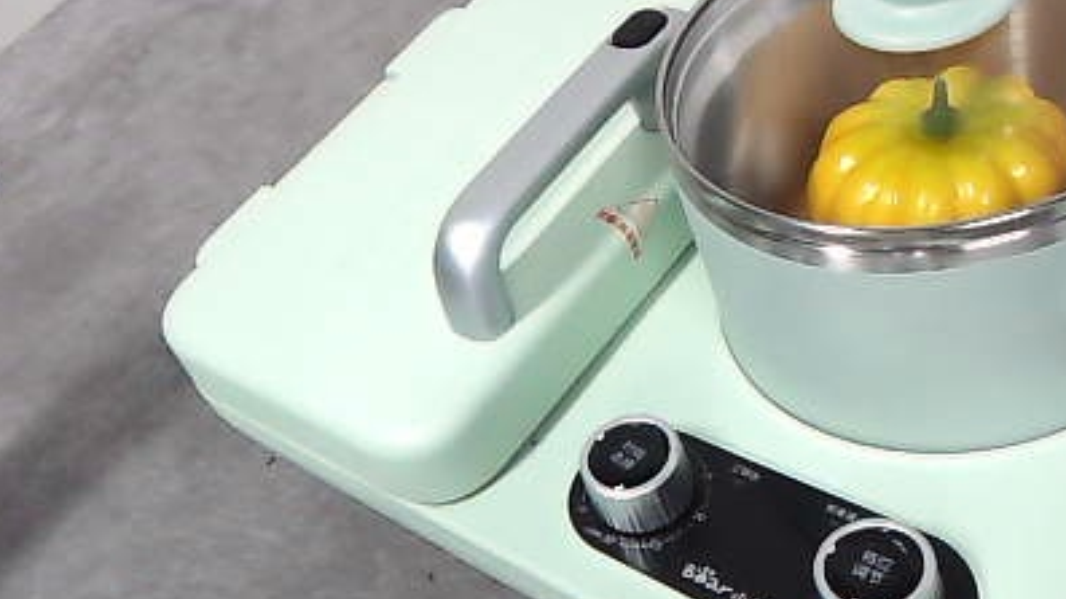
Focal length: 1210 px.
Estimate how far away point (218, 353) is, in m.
0.452
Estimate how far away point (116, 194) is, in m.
0.701
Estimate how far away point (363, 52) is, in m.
0.715
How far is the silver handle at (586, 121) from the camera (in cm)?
42.2
